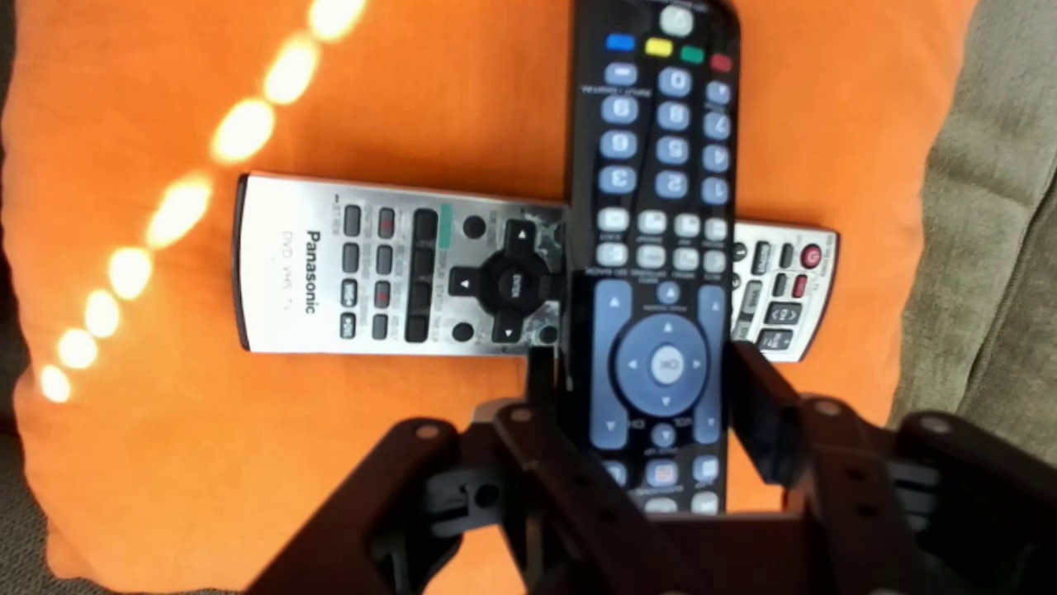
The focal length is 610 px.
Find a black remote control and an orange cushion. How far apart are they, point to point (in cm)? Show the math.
Black remote control: pixel (655, 46), depth: about 15.1 cm
Orange cushion: pixel (200, 440), depth: about 19.6 cm
Gap in the image plane: about 17.5 cm
Depth gap = 19.6 - 15.1 = 4.5 cm
Total distance = sqrt(gap in the image plane^2 + depth gap^2) = sqrt(17.5^2 + 4.5^2) = 18.1 cm
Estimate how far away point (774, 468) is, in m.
0.14
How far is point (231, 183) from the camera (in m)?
0.17
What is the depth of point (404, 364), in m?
0.20
